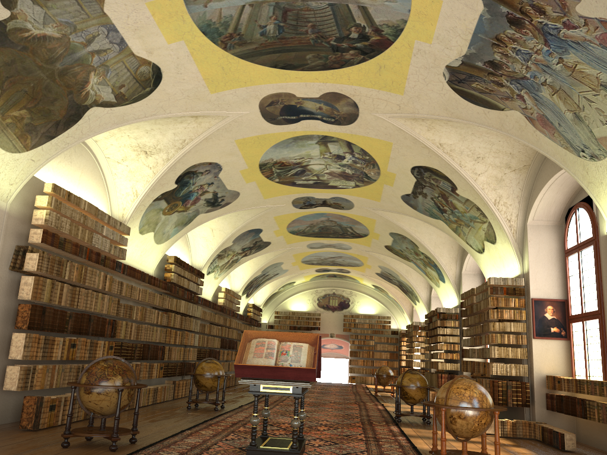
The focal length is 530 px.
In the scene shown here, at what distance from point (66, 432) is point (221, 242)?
1393 cm

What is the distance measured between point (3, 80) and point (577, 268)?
41.3ft

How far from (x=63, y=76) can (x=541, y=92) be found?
8.28m

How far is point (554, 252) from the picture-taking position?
1338 cm

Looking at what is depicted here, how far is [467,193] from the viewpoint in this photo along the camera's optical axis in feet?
46.4

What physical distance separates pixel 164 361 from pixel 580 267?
46.5 ft

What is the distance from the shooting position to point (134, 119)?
1149 cm

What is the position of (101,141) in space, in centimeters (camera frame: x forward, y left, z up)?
(1325, 509, 242)

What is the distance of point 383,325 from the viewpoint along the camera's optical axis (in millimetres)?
37680

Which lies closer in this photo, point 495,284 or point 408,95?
point 408,95

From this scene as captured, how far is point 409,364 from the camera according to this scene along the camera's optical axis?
29985 mm

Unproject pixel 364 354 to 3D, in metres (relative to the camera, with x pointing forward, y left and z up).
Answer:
(37.32, -4.31, -8.28)

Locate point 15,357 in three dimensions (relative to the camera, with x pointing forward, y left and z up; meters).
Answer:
(9.93, 5.44, -2.26)

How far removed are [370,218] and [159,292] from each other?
879 cm

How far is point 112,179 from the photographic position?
14309 mm

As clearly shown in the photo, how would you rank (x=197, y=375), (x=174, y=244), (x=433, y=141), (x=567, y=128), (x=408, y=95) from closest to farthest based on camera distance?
1. (x=567, y=128)
2. (x=408, y=95)
3. (x=433, y=141)
4. (x=197, y=375)
5. (x=174, y=244)

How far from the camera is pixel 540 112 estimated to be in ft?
30.4

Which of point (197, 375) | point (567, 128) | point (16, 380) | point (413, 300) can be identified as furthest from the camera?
point (413, 300)

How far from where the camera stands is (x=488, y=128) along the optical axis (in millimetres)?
10854

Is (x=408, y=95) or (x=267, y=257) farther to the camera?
(x=267, y=257)

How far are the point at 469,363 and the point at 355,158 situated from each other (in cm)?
685

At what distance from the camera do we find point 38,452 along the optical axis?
778 centimetres

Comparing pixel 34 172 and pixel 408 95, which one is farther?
pixel 408 95
